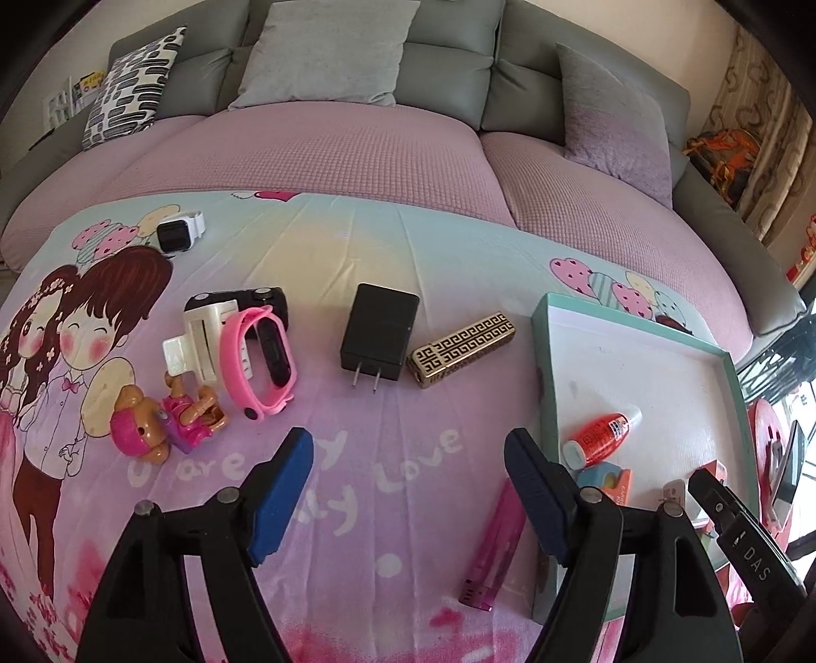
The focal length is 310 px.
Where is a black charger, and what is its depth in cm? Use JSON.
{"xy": [379, 334], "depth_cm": 18.6}
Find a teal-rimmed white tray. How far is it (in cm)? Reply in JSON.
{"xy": [542, 367], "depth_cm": 20.3}
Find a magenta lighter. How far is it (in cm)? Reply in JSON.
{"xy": [492, 551], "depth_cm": 14.0}
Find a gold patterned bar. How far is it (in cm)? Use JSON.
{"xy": [462, 350], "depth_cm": 20.0}
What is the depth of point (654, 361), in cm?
23.4
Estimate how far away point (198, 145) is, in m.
0.38
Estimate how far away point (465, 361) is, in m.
0.20
